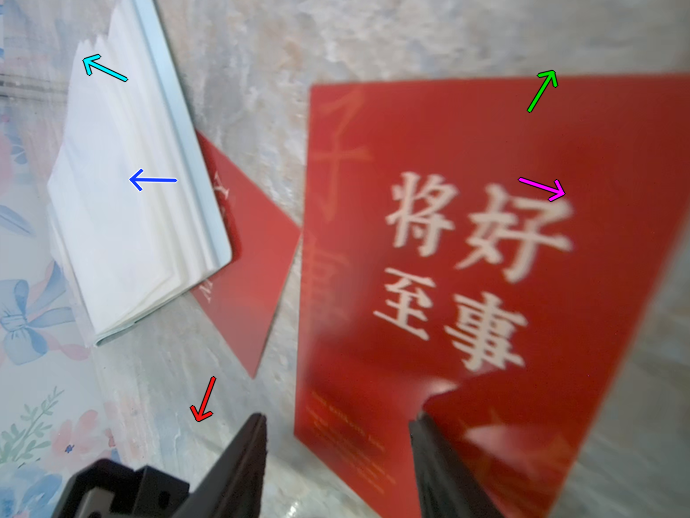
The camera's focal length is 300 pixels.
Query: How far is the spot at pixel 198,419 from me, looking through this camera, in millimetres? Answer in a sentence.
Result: The depth is 230 mm.
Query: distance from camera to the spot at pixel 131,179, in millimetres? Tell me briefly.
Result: 193 mm.
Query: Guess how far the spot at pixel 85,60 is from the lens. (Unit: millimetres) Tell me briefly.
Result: About 197 mm from the camera.
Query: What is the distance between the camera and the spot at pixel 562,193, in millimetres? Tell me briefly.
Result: Looks like 64 mm.
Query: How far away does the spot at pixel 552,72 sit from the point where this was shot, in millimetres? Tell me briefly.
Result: Roughly 62 mm.
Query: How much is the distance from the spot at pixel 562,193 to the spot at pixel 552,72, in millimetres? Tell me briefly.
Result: 23 mm or so.
